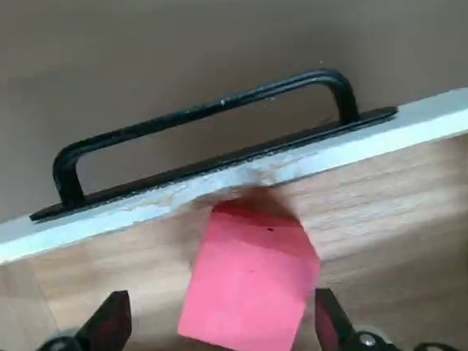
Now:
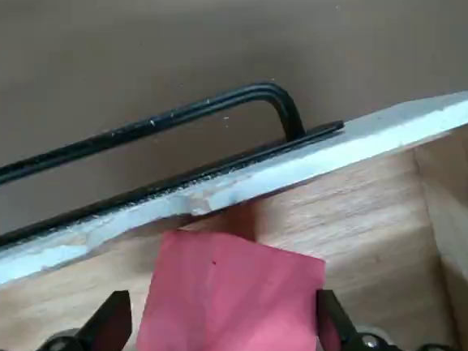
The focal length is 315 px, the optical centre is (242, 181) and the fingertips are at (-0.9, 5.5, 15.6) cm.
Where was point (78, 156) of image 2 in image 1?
[154, 130]
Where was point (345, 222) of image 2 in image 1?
[388, 202]
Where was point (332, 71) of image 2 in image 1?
[382, 55]
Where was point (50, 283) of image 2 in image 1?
[120, 240]
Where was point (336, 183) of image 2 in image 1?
[385, 165]
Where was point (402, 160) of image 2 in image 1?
[451, 146]
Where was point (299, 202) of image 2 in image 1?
[347, 181]
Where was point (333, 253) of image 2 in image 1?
[375, 230]
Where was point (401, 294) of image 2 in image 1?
[437, 273]
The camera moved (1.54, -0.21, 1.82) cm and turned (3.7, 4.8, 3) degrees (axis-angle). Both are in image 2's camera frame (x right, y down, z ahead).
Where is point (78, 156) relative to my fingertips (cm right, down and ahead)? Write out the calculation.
Match in image 1: (154, 130)
Lens distortion: small
With the camera's turn undone = (154, 130) rotated by (-3.7, -4.8, -3) degrees = (124, 155)
Parallax in x = 124 - 78 = 46 px
Pixels from centre = 124 - 242 = -118 px
Depth = (focal length * move right - pixels from centre * move ahead) / parallax = (315 * 1.54 - (-118) * 1.82) / 46 = (485.1 - (-214.76)) / 46 = 699.86 / 46 = 15.2 cm
Right of the camera = (x - centre x) * depth / focal length = (78 - 242) * 15.2 / 315 = -7.9 cm
Down from the camera = (y - centre y) * depth / focal length = (156 - 181) * 15.2 / 315 = -1.2 cm
Offset = (right, down, depth) - fingertips = (-7.9, -1.2, 15.2) - (-0.9, 5.5, 15.6) = (-7.0, -6.7, -0.4) cm
If I closed now, would that point be between the fingertips? no
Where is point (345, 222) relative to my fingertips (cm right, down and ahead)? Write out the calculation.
Match in image 1: (388, 202)
Lens distortion: small, but the parallax is too slight for a reliable depth
Depth by eye ~ 19.4 cm
Right of the camera = (x - centre x) * depth / focal length = (345 - 242) * 19.4 / 315 = 6.3 cm
Down from the camera = (y - centre y) * depth / focal length = (222 - 181) * 19.4 / 315 = 2.5 cm
Offset = (right, down, depth) - fingertips = (6.3, 2.5, 19.4) - (-0.9, 5.5, 15.6) = (7.2, -3.0, 3.8) cm
If I closed now, would that point be between the fingertips? no
